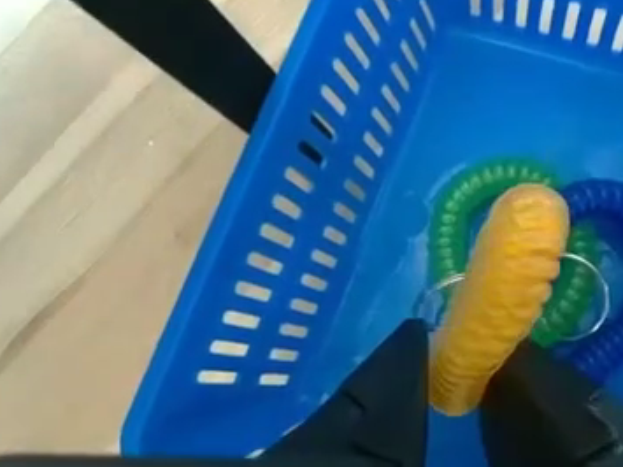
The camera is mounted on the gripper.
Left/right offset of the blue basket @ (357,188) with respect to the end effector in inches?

left 0.8 in

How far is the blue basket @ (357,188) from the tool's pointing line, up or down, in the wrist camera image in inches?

up 0.6 in

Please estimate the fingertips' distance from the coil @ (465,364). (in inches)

0.9 in

